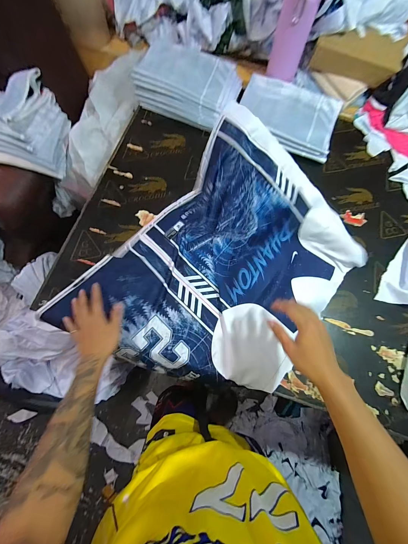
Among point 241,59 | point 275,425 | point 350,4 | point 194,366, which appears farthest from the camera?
point 275,425

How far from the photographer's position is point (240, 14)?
725 mm

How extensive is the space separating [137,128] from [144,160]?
12.5 cm

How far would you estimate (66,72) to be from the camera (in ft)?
2.661

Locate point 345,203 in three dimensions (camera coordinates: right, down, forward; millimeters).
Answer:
(420, -201, 698)

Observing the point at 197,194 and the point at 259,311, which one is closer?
the point at 259,311

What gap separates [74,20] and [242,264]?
1.003 metres

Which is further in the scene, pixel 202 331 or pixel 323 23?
pixel 323 23

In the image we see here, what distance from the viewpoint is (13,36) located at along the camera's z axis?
0.699 meters

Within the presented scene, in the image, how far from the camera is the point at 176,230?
65.7 centimetres

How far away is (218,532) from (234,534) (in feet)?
0.056

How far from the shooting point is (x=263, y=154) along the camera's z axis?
23.32 inches

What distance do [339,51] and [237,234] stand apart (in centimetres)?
63.4

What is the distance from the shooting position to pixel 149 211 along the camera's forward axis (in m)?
0.674

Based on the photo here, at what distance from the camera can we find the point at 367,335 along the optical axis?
58.9cm

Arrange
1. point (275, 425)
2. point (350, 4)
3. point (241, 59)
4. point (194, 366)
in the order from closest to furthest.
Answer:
point (194, 366) → point (350, 4) → point (241, 59) → point (275, 425)

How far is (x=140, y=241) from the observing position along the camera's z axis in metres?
0.646

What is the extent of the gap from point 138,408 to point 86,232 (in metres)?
0.974

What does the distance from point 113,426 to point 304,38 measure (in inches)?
66.16

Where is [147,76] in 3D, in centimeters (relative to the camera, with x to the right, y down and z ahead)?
(-16.5, -57.1, 70.2)

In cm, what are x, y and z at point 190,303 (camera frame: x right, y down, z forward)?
(-3.5, 8.2, 60.1)

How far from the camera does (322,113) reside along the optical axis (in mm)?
749
